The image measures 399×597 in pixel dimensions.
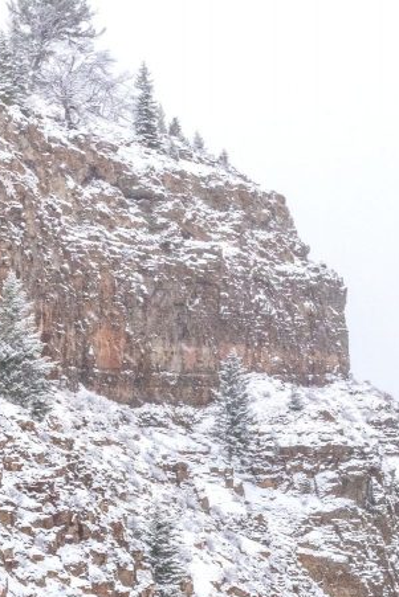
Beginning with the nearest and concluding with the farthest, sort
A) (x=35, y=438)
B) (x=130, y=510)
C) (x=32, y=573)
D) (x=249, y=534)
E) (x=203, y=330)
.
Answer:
(x=32, y=573) < (x=35, y=438) < (x=130, y=510) < (x=249, y=534) < (x=203, y=330)

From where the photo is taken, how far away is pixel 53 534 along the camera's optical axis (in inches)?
1414

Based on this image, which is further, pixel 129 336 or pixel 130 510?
pixel 129 336

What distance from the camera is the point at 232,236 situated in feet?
262

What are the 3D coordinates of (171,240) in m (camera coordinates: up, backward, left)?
(4.69, -75.41, 2.33)

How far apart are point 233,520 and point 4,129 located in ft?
102

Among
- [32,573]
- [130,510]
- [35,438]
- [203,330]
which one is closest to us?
[32,573]

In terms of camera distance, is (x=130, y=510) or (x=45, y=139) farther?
(x=45, y=139)

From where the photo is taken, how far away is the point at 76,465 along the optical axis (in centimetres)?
4339

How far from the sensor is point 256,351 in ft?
247

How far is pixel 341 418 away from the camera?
72.4m

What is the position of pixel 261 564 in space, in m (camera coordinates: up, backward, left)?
(-17.08, -55.81, -4.03)

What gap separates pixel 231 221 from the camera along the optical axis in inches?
3178

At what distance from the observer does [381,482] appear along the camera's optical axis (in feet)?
223

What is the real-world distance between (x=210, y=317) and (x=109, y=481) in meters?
28.6

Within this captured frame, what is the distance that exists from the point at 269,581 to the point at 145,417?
53.5 ft

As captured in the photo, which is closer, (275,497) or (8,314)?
(8,314)

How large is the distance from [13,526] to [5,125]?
130ft

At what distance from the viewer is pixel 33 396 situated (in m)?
42.8

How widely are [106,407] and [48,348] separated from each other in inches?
246

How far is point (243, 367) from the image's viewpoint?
74398mm

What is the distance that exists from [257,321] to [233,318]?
241 centimetres

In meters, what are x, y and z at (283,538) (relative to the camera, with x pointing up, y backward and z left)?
(-16.57, -60.38, -5.80)
